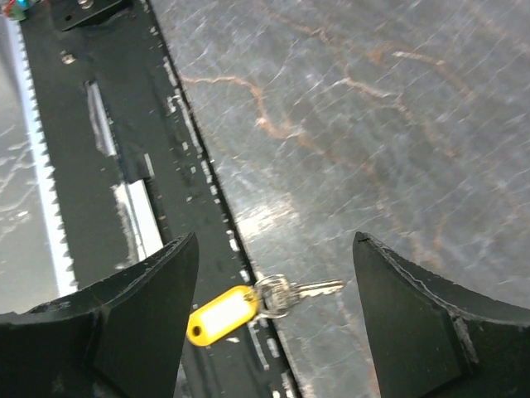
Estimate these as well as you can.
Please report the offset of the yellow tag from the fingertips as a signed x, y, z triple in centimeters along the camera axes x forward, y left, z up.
(6.9, 2.8, -5.0)

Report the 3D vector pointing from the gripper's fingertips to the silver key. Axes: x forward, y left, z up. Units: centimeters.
(6.9, -0.2, -4.0)

